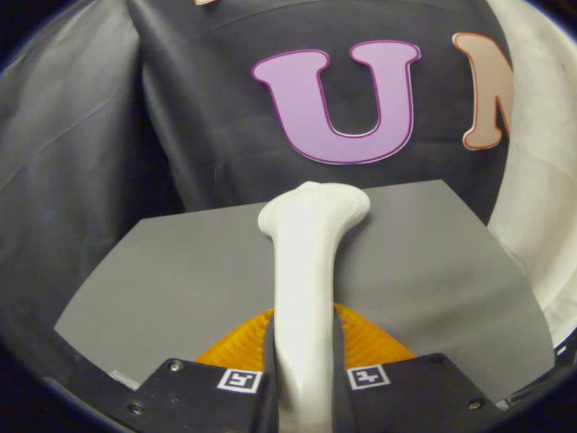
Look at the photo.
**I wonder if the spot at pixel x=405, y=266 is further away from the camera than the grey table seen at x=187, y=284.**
no

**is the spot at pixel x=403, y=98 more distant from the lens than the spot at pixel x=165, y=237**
yes

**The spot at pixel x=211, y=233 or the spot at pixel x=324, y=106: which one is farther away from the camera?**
spot at pixel x=324, y=106

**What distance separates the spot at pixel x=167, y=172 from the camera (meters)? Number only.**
0.483

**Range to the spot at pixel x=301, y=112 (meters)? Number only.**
0.446

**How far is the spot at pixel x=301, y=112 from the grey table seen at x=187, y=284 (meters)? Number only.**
0.420

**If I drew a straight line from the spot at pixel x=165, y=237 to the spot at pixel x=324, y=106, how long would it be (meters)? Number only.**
0.404

